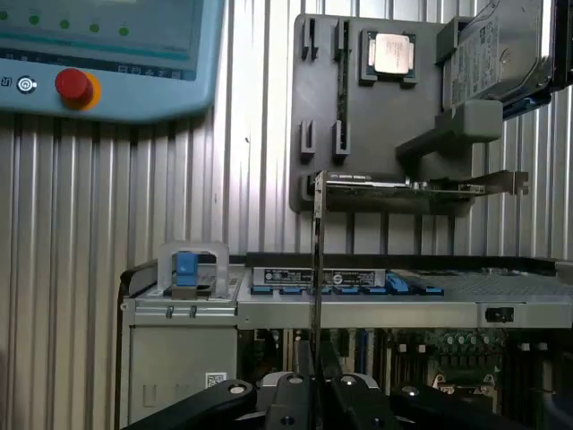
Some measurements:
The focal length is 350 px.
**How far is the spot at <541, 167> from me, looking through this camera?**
Maybe 41.7 cm.

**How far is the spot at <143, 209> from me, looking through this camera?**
Maybe 37.9 cm.

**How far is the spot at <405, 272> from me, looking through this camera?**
Maybe 36.7 cm.

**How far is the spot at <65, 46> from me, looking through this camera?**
Maybe 34.1 cm.

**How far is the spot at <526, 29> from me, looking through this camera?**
Maybe 26.8 cm.

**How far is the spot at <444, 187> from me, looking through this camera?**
Maybe 32.3 cm.

